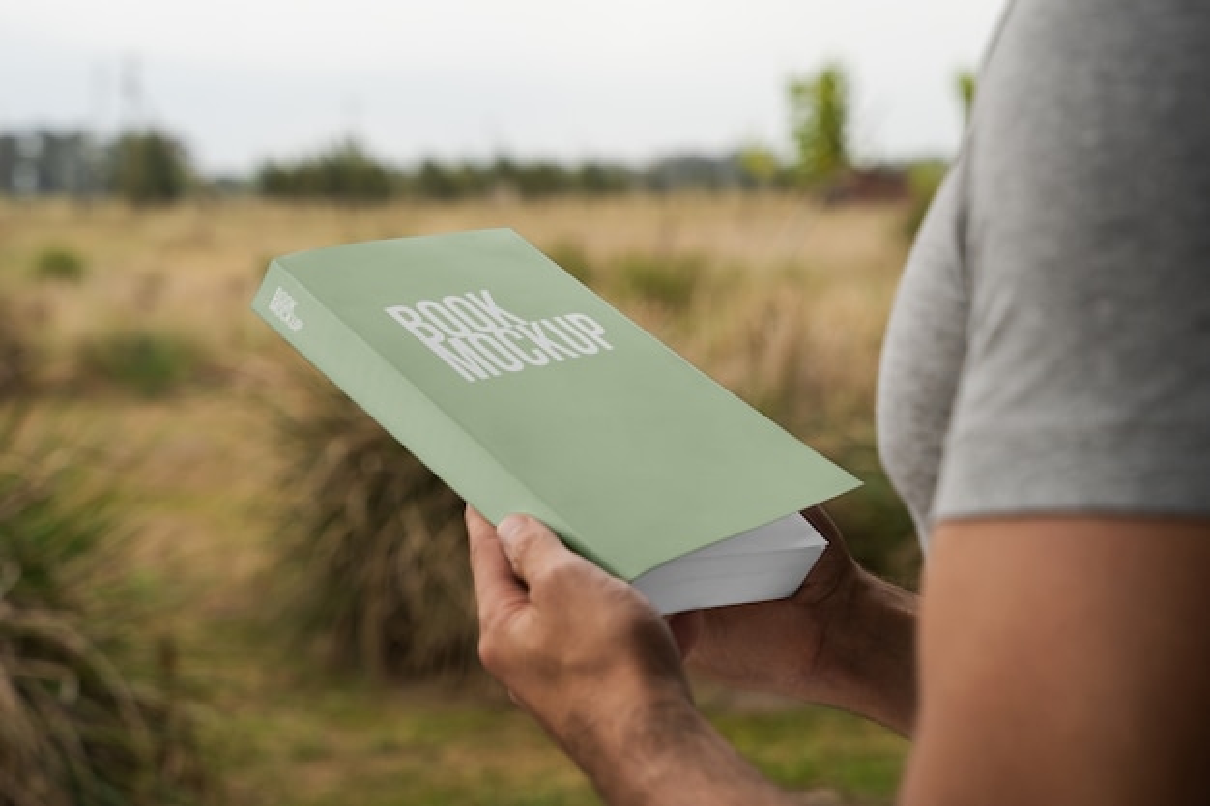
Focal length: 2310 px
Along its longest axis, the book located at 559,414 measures 22.0 cm.
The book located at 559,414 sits 81.9 cm from the camera.
